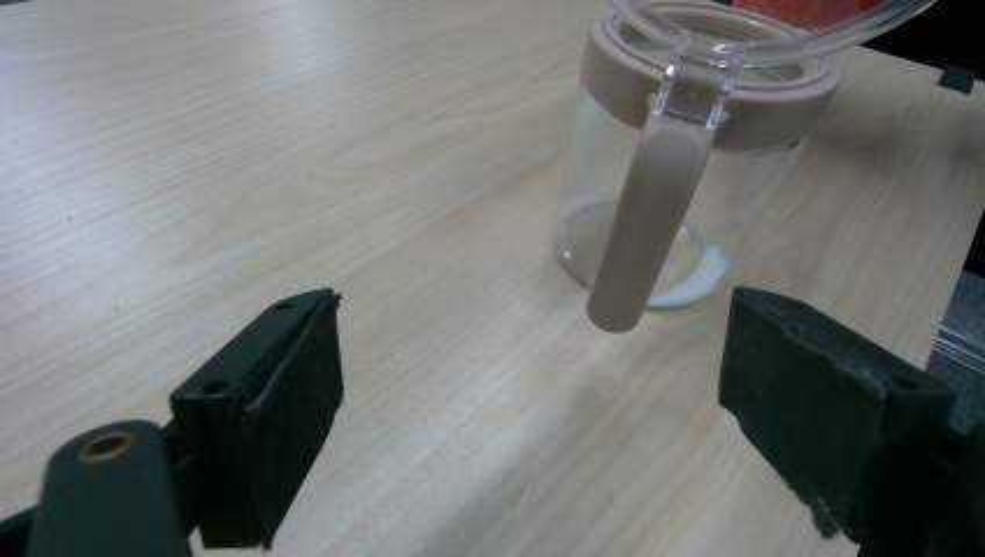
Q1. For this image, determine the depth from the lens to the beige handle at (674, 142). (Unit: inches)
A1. roughly 5.0 inches

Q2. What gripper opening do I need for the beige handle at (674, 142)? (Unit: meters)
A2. roughly 0.016 meters

